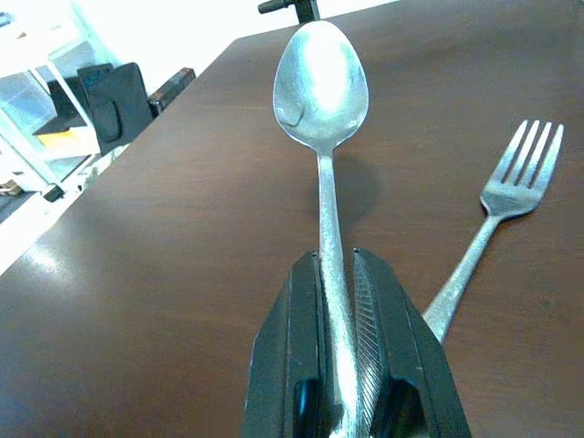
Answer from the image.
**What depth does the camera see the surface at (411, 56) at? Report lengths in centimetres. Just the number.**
29.0

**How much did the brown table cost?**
Can't tell from the photo

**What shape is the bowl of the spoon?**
The spoon's bowl is oval.

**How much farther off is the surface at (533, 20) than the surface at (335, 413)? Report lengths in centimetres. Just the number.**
19.8

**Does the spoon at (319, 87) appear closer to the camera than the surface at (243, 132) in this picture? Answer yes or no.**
yes

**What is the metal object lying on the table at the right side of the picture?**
A fork

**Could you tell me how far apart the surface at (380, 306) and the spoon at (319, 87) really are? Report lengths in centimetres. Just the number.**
10.5

